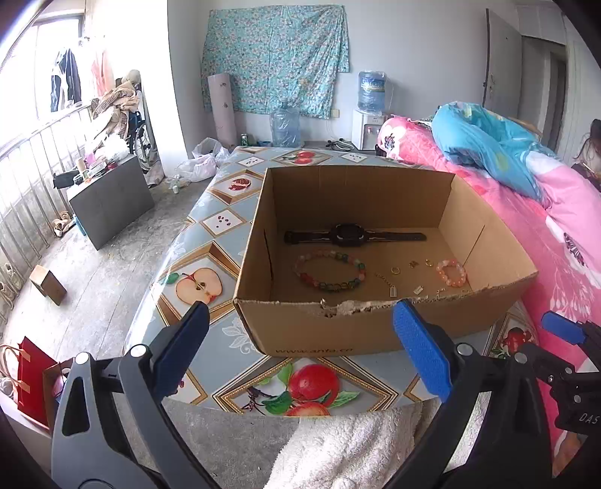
### Check if the black watch @ (349, 235) is closer to camera than the grey cabinet @ (109, 196). Write 1 for yes and 0 for no.
1

### What distance separates the grey cabinet @ (109, 196) from the black watch @ (349, 235)?
147.8 centimeters

### closer one? the open cardboard box @ (338, 331) / the spot at pixel (293, 242)
The open cardboard box @ (338, 331)

### Which is farther from the spot the photo was taken from, the spot at pixel (206, 168) or the spot at pixel (346, 169)?
The spot at pixel (206, 168)

### Please tell me the depth of the spot at pixel (355, 180) as seen from the camera.
32.5 centimeters

### Which has the larger depth value, the spot at pixel (265, 326) or the spot at pixel (347, 114)?
The spot at pixel (347, 114)

### How far does the spot at pixel (431, 239) lie from the point of view of this shot?
35.3 centimeters

